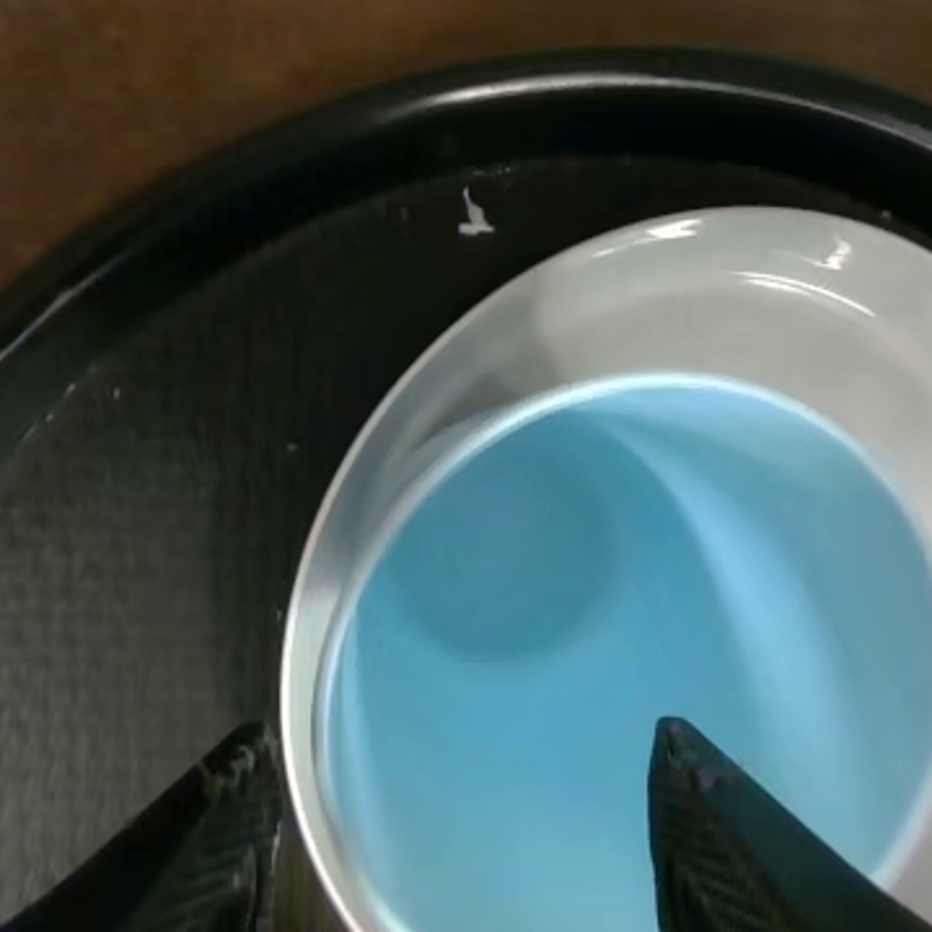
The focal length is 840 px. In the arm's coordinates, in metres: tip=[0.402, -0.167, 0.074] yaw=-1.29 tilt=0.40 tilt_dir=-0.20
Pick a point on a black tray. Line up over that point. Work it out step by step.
Black tray: pixel (11, 656)
Where the gripper would land: (389, 591)
Error right in the picture ≈ -0.074 m
Error up in the picture ≈ -0.011 m
Picture right, in the arm's axes = (cos(yaw), sin(yaw)) = (cos(-1.29), sin(-1.29)) = (0.277, -0.961)
Picture up, in the arm's axes = (-sin(yaw), cos(yaw)) = (0.961, 0.277)
Move = error right · picture right + error up · picture up = -0.074 · (0.277, -0.961) + (-0.011) · (0.961, 0.277) = (-0.031, 0.068) m
New position = tip + move = (0.402, -0.167) + (-0.031, 0.068) = (0.371, -0.099) m
Distance to move = √((-0.031)² + 0.068²) = 0.075 m
Lined up already (within 0.02 m)? 0.075 ≥ 0.02, so no
